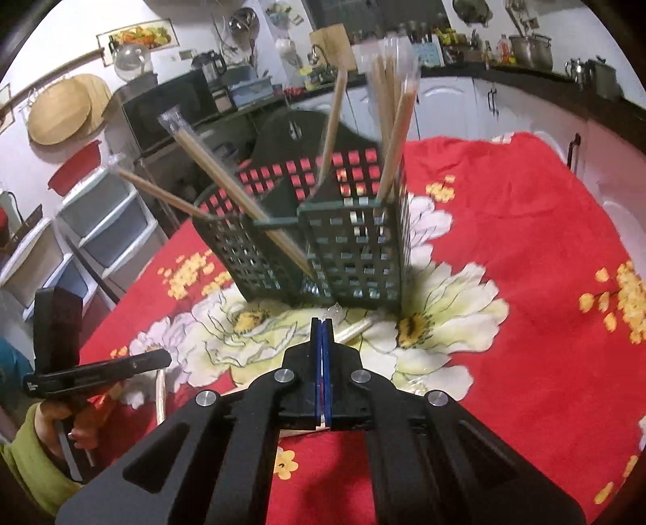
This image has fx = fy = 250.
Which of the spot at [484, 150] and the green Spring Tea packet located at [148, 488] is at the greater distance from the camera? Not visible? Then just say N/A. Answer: N/A
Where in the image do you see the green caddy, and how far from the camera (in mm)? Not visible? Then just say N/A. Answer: [355, 259], 170 mm
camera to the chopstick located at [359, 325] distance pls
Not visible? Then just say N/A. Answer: It's about 191 mm away.
